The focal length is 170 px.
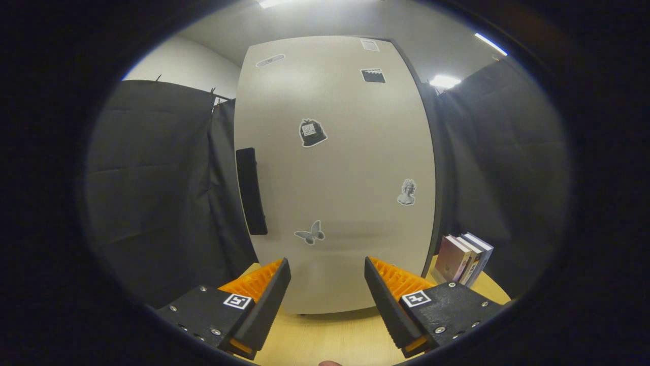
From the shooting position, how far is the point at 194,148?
751mm

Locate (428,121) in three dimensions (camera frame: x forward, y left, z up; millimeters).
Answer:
(240, -180, 141)

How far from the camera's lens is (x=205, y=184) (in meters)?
0.83

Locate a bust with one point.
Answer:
[407,192]

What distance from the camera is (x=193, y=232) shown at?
683mm

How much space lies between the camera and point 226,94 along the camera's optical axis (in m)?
1.03

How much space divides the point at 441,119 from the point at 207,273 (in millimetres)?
1785

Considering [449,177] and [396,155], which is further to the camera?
[449,177]

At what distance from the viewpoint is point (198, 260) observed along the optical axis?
65.2 cm

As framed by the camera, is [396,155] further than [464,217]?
No

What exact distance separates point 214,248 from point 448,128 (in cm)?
163.9

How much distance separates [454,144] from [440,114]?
0.810 feet

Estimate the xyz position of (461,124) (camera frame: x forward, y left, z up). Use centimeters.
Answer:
(66.8, -77.2, 43.8)

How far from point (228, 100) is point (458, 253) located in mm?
1655

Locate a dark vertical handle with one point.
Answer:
(252,190)

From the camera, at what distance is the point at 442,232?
2.538ft

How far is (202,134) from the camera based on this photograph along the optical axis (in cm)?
81.3

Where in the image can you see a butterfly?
(311, 235)

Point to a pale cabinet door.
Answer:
(335,173)

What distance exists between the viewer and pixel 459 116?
66.5cm

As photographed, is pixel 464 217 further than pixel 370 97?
Yes
